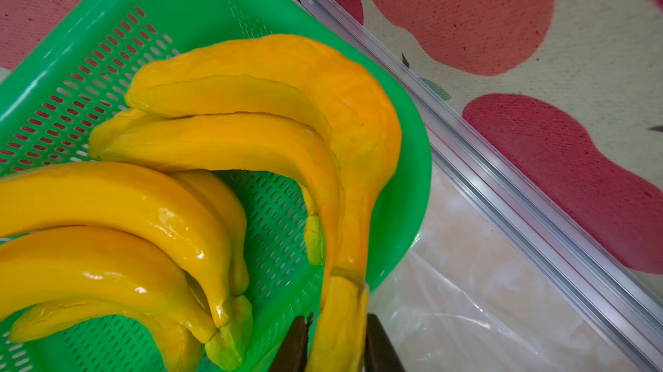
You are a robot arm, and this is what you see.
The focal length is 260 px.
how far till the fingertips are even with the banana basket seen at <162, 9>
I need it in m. The banana basket seen at <162, 9>: 0.160 meters.
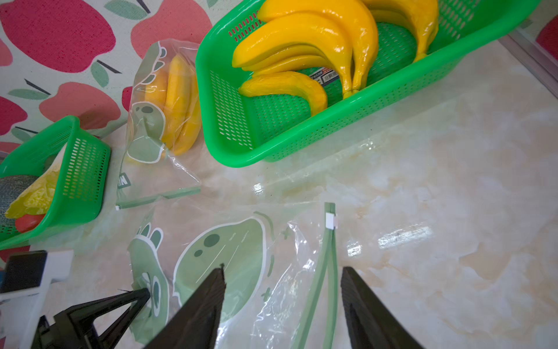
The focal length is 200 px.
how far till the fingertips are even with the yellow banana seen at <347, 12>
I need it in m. The yellow banana seen at <347, 12>: 0.247 meters.
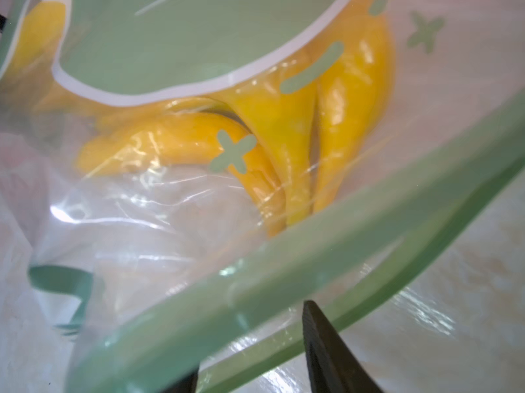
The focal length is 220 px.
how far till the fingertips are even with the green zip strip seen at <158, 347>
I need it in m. The green zip strip seen at <158, 347>: 0.029 meters.
